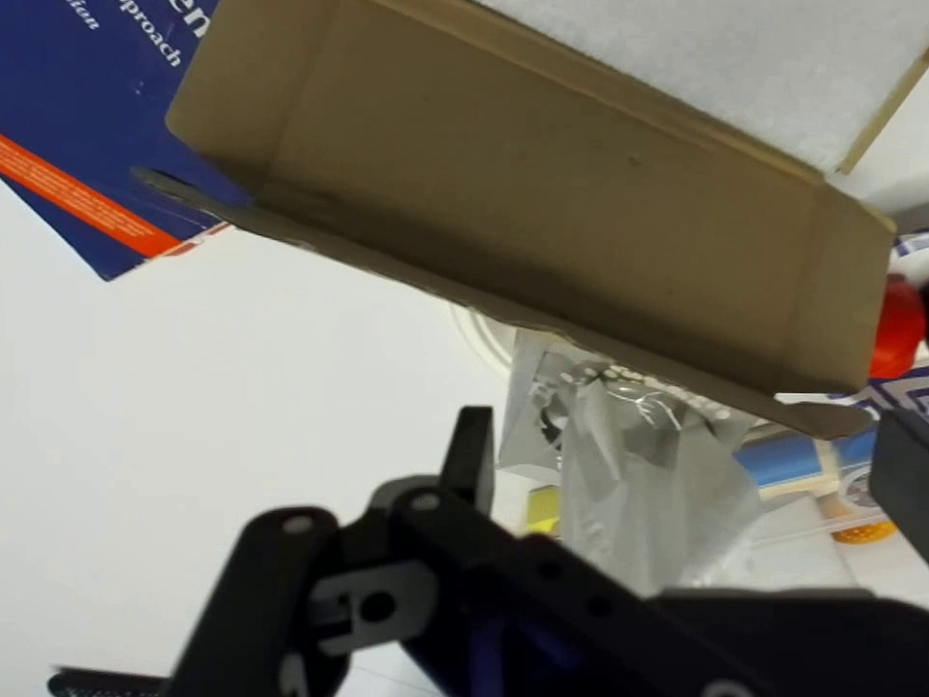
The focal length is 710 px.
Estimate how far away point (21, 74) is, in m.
0.353
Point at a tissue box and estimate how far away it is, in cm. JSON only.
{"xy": [644, 456], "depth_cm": 32.9}
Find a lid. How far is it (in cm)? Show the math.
Position in the image: (551, 194)
Edge pixels: (193, 56), (880, 306)
Size in pixels = √((880 − 193)² + (306 − 56)²) = 731 px
True size ≈ 32.3 cm
Distance = focal length × true size ÷ size in pixels = 710 × 32.3 ÷ 731 = 31.4 cm
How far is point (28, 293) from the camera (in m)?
0.464
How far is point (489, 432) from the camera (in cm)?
14.5
